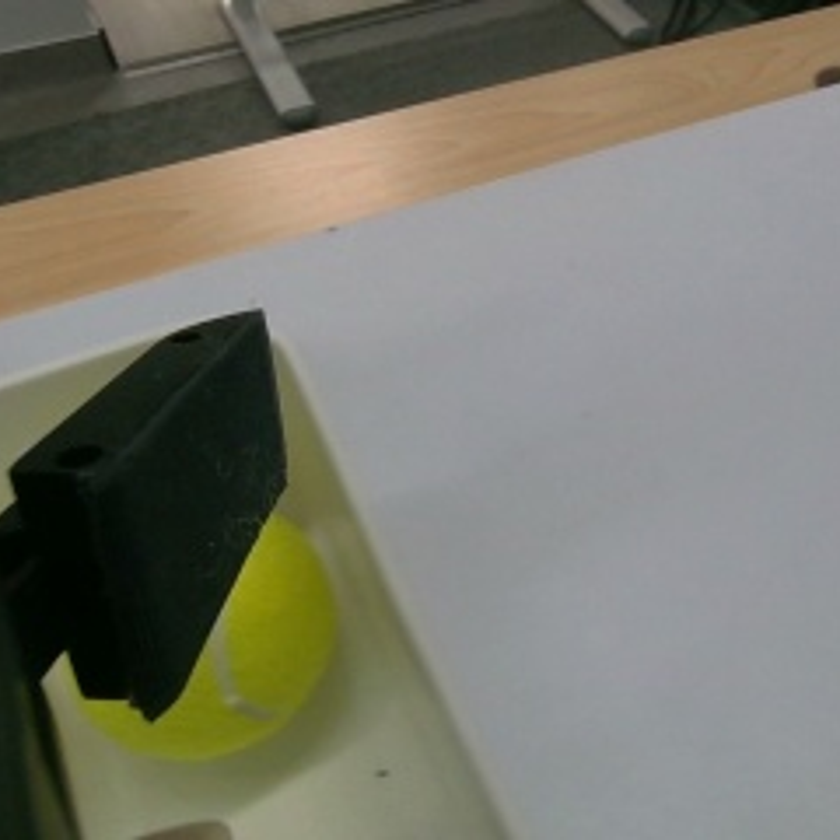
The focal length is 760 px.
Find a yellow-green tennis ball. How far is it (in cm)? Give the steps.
Pixel: (267, 652)
Edge pixels: (143, 750), (325, 575)
Apparent size = √((325 - 143)² + (750 - 575)²) = 252 px
Actual size ≈ 6.3 cm
Depth = focal length · actual size / apparent size = 760 · 6.3 / 252 = 19.0 cm
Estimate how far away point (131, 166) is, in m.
1.36
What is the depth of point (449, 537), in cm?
26.1
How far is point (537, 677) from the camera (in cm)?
23.7
